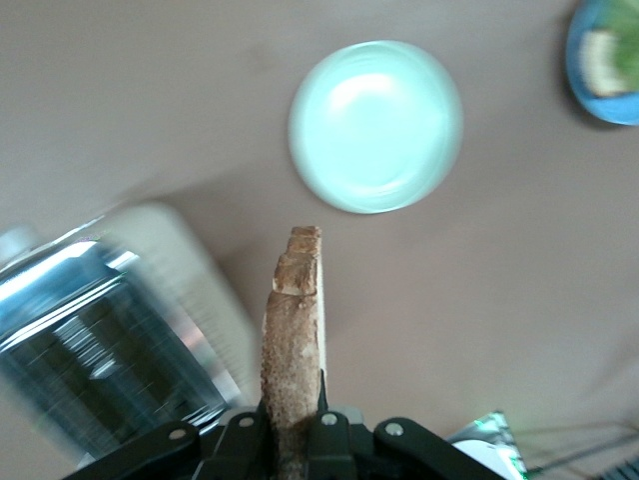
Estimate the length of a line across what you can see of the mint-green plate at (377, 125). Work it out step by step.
True span: about 20.2 cm
Edge pixels: (375, 41), (375, 213)
Span in the image = 213 - 41 = 172 px
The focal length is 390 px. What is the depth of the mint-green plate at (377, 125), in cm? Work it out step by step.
Depth = focal length * true span / span in the image = 390 * 20.2 / 172 = 45.8 cm
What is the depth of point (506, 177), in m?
0.53
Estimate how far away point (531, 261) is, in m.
0.58
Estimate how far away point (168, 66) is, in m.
0.43
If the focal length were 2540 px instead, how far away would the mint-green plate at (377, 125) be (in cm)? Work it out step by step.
Depth = focal length * true span / span in the image = 2540 * 20.2 / 172 = 298.3 cm
